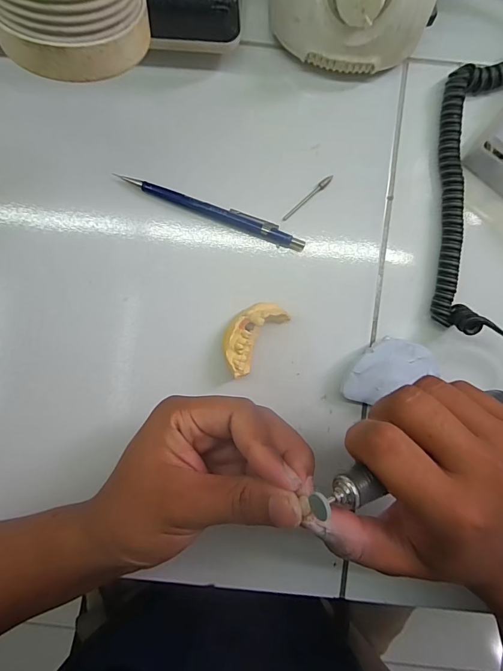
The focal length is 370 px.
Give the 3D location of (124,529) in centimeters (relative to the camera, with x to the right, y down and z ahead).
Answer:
(-6.1, 9.3, 17.6)

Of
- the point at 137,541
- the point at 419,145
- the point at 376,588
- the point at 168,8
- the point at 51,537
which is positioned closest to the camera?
the point at 137,541

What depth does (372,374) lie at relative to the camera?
0.830ft

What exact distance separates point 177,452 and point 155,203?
0.177 m

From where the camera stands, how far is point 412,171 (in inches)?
10.43

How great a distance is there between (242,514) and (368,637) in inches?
17.33

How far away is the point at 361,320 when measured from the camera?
0.273 m

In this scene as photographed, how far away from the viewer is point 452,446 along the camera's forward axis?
0.531 feet

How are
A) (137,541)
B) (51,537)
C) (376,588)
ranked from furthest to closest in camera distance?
(376,588) > (51,537) > (137,541)

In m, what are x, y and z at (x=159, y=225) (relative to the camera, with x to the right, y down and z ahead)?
(-0.067, -0.080, 0.268)

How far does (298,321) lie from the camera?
0.273 metres

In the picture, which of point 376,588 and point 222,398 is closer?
point 222,398

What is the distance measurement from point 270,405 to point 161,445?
0.107 m

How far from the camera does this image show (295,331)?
0.273 meters

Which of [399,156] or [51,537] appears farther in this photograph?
[399,156]

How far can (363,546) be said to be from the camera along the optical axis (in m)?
0.165

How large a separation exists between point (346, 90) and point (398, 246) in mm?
118

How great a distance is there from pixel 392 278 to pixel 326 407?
106mm

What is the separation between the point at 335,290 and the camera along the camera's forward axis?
0.888 feet

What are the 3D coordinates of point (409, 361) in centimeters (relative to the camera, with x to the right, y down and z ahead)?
(10.7, 1.7, 25.0)

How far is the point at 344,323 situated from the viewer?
273 mm

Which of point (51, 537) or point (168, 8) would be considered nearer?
point (51, 537)

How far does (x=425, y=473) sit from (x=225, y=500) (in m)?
0.089
